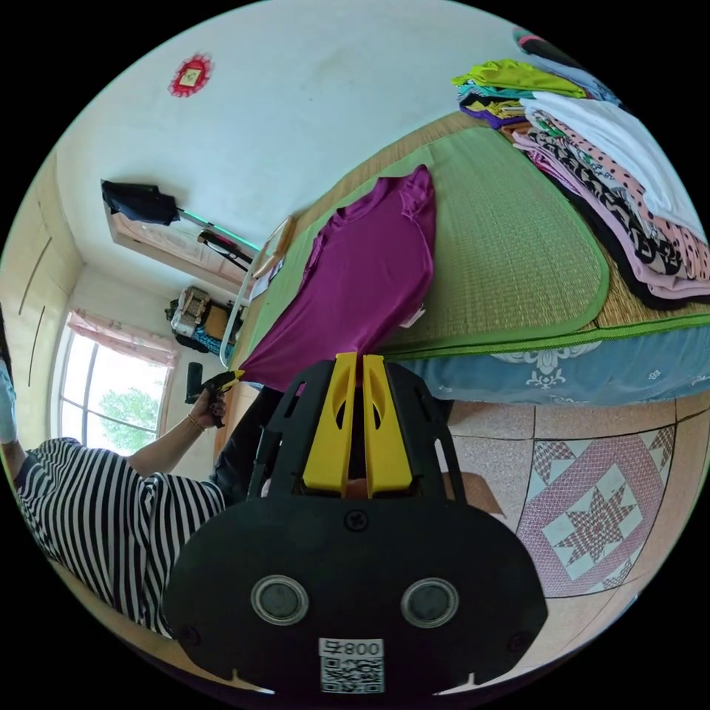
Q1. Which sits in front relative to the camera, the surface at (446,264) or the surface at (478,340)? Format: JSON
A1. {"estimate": "surface at (478,340)"}

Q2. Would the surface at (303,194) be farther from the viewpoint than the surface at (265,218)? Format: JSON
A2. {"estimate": false}

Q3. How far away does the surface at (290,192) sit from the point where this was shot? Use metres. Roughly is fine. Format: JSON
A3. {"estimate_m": 1.2}

